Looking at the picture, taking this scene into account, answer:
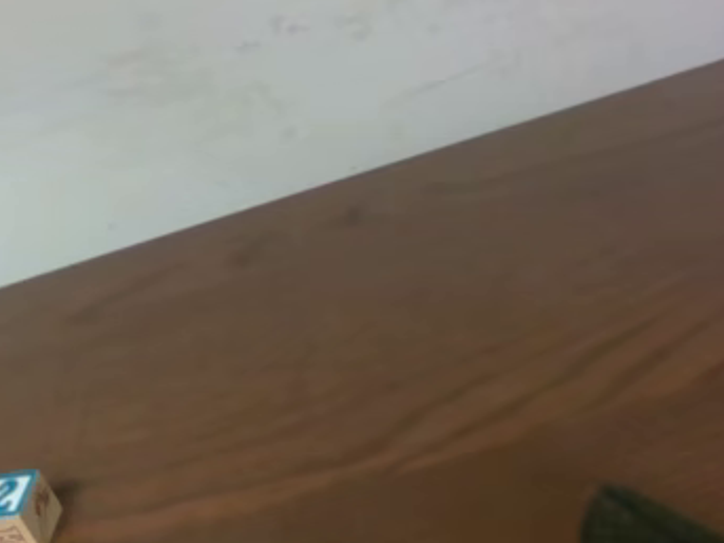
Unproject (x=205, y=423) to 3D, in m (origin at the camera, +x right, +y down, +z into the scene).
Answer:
(-0.088, 0.086, 0.376)

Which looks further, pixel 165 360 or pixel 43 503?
pixel 165 360

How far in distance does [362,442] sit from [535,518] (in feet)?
0.291

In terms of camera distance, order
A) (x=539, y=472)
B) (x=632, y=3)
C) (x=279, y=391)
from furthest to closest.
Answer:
(x=632, y=3) → (x=279, y=391) → (x=539, y=472)

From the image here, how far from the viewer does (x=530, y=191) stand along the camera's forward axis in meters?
0.531

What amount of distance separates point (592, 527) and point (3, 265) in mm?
634

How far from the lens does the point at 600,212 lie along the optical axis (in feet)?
1.599

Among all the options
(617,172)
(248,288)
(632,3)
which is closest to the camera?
(248,288)

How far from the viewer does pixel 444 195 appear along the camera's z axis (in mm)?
555

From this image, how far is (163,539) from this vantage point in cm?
31.1

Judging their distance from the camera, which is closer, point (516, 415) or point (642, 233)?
point (516, 415)

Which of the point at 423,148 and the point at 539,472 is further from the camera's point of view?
the point at 423,148

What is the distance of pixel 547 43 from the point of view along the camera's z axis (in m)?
0.635

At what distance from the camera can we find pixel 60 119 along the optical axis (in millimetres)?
567

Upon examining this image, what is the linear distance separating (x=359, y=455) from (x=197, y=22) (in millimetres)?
397

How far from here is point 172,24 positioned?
55.7 centimetres

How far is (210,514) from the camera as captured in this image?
1.047ft

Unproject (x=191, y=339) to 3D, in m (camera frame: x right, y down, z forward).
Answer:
(-0.116, 0.046, 0.454)

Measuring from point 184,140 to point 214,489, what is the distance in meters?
0.360

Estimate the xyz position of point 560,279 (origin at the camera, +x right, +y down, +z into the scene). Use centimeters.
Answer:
(11.4, 0.5, 43.0)

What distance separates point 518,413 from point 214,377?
176 mm

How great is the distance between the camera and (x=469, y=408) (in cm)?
35.1

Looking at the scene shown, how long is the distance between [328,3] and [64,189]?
28.3 cm
